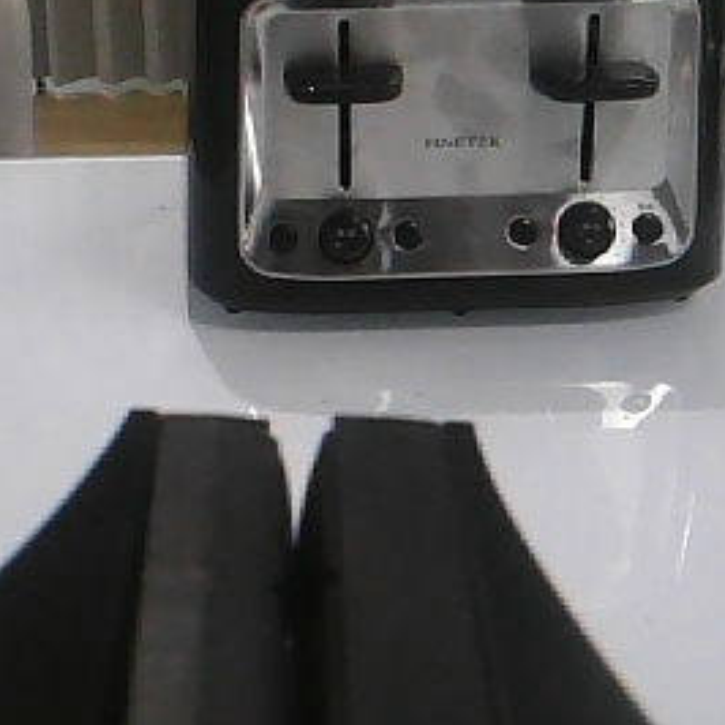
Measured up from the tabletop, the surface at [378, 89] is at 12.0cm.
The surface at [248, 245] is 4.3cm above the tabletop.
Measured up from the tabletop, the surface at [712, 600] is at 0.0cm.
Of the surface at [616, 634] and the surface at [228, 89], the surface at [228, 89] is higher.
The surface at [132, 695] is 21.1cm above the tabletop.
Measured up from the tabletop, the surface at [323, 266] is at 3.3cm.
